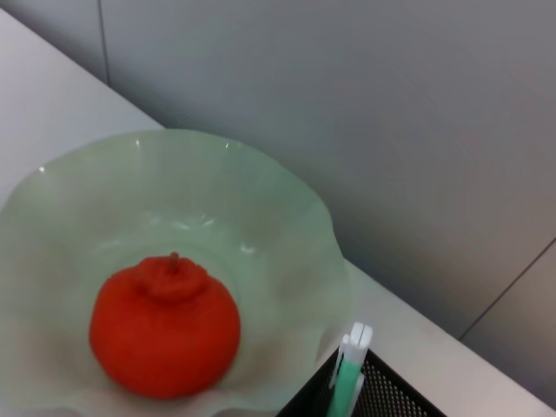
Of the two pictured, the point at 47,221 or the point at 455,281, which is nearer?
the point at 47,221

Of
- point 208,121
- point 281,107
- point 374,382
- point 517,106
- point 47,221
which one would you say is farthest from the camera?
point 208,121

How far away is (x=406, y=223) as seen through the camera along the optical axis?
1.277ft

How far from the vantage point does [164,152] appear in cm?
37.5

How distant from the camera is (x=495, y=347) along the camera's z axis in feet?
1.353

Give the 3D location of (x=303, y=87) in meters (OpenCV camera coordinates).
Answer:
(0.014, -0.085, 0.366)

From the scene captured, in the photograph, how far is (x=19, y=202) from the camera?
32.2cm

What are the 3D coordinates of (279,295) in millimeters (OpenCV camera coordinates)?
(-3, 59, 360)

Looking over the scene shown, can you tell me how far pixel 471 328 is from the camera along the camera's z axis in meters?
0.417

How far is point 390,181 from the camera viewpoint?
37.2cm

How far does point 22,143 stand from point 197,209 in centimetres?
15.7

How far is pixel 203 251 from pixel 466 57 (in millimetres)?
217

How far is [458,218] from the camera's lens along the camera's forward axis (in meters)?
0.357

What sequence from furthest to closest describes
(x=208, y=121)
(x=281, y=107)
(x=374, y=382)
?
(x=208, y=121) > (x=281, y=107) > (x=374, y=382)

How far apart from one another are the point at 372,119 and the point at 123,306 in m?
0.193

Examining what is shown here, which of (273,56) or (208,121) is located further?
(208,121)

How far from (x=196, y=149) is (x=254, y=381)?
166 millimetres

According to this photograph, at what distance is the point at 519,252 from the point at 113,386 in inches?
10.52

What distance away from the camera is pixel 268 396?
286mm

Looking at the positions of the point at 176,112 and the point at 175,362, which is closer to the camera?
the point at 175,362

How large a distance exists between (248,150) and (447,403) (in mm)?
216

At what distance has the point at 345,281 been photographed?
0.328 meters

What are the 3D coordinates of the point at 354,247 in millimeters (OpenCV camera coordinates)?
(60, 32, 442)
